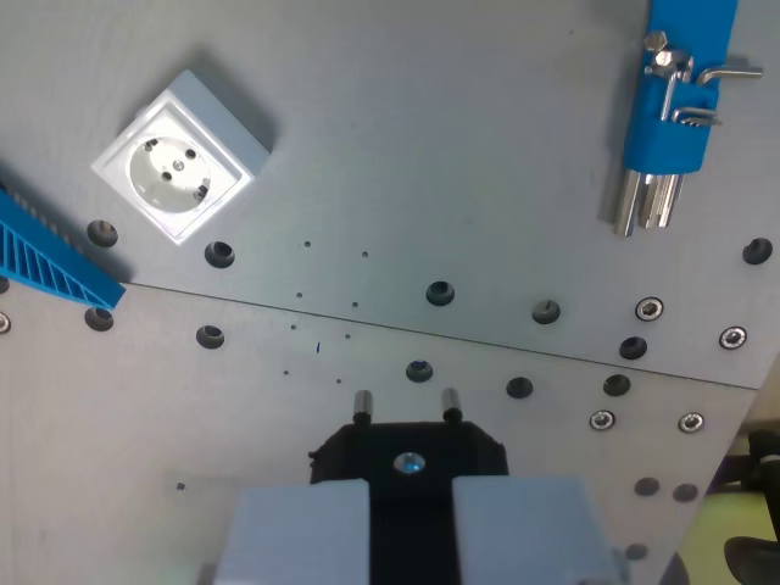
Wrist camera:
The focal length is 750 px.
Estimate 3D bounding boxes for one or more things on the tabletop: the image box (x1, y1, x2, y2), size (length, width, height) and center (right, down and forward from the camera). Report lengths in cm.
1. white power socket: [91, 71, 269, 244], [6.2, 5.9, 5.1], [-10.8, -7.3, 40.3] cm

